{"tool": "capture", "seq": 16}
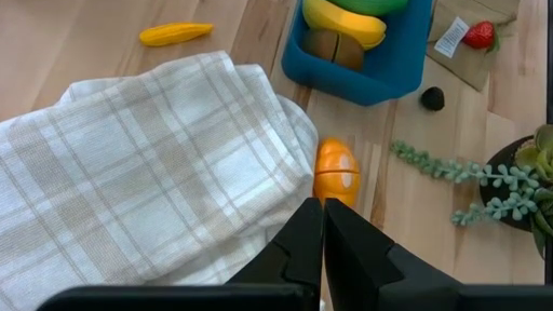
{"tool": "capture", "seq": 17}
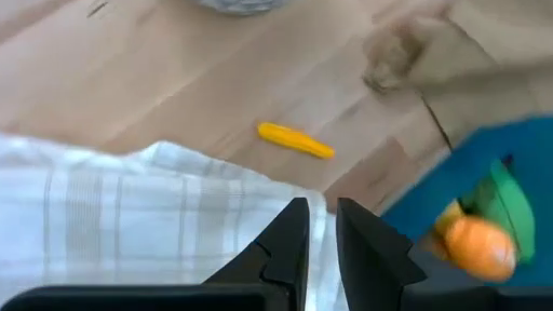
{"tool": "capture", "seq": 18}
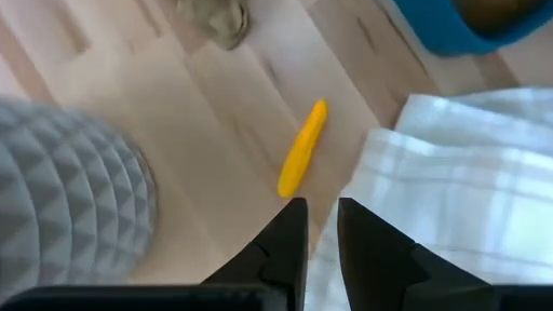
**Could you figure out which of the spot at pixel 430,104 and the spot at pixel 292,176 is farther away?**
the spot at pixel 292,176

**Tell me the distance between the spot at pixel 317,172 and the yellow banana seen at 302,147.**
2.3 centimetres

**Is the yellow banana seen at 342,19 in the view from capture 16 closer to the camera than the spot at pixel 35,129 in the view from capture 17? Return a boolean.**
false

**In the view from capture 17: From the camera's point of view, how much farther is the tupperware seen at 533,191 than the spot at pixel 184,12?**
5.9 centimetres

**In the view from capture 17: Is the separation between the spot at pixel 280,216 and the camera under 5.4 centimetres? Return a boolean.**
false

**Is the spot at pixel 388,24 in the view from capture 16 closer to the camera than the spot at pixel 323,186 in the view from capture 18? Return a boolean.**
false

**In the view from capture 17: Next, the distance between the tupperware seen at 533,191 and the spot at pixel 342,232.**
32.2 centimetres

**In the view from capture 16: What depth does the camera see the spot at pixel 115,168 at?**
26.8 centimetres

